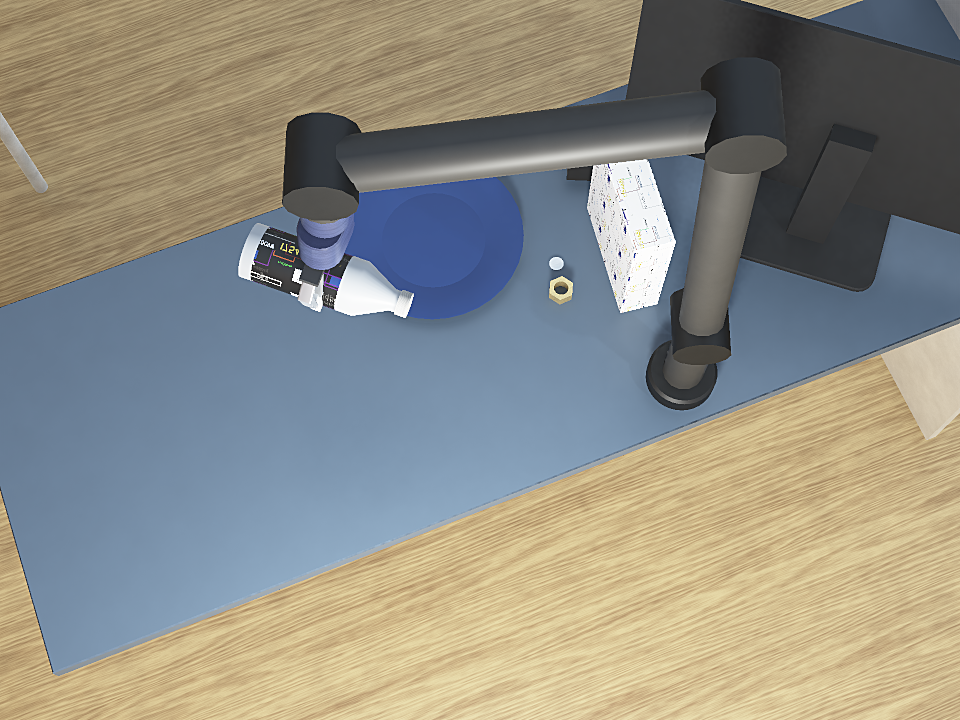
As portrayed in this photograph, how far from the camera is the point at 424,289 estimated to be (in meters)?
1.96

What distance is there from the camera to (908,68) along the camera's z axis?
1591 mm

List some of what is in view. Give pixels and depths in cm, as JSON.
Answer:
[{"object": "nut", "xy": [563, 283], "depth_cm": 195.7}, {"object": "box", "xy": [631, 231], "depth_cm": 176.6}]

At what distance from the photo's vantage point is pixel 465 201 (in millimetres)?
2010

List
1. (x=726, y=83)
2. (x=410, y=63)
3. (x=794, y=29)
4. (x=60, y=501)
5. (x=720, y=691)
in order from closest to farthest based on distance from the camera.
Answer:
1. (x=726, y=83)
2. (x=794, y=29)
3. (x=60, y=501)
4. (x=720, y=691)
5. (x=410, y=63)

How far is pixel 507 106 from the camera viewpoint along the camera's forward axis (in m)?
3.02

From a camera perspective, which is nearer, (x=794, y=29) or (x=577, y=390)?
(x=794, y=29)

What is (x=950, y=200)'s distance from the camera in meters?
1.81

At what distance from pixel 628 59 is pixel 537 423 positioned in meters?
1.41

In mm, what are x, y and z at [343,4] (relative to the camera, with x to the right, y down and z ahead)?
(-308, -802, 3115)

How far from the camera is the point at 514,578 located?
266.3cm

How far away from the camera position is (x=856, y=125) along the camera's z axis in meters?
1.73

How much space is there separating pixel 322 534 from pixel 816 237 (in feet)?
2.66

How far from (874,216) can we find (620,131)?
870 millimetres

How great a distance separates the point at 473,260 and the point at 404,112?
1.12 metres

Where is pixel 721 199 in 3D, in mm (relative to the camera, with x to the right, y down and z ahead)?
(236, -157, 1348)

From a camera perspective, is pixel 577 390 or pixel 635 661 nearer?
pixel 577 390

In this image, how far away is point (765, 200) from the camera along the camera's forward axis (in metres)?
2.00
